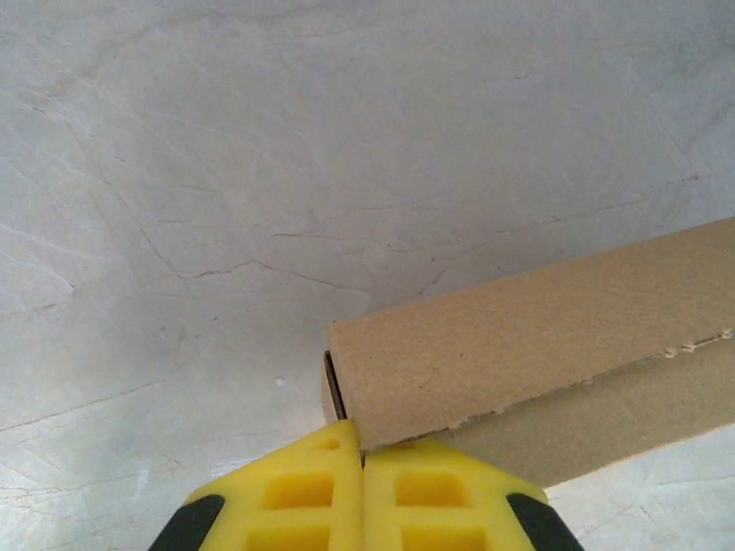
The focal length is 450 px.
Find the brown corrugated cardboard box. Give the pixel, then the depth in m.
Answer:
(540, 346), 0.097 m

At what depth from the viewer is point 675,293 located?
0.108 meters

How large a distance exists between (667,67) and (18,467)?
15.72 inches

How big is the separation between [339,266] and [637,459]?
8.43 inches

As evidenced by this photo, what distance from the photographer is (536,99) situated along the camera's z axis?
245mm

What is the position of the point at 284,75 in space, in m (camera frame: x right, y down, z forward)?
(-0.037, -0.099, 0.219)

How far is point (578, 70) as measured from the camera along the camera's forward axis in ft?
0.819

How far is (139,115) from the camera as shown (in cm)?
20.8

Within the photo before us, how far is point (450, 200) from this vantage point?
0.238m

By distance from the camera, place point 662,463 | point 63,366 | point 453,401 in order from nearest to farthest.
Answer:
point 453,401, point 63,366, point 662,463

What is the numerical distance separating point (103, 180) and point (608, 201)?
0.265 metres

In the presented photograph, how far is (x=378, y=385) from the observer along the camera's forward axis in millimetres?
91

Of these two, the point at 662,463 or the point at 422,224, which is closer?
the point at 422,224

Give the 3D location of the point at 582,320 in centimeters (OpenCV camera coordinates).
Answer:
(5.1, 1.0, 10.3)

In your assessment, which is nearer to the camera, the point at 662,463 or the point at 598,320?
the point at 598,320

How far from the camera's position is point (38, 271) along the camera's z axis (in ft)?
0.663

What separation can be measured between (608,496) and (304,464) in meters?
0.267

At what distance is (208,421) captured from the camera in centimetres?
21.9
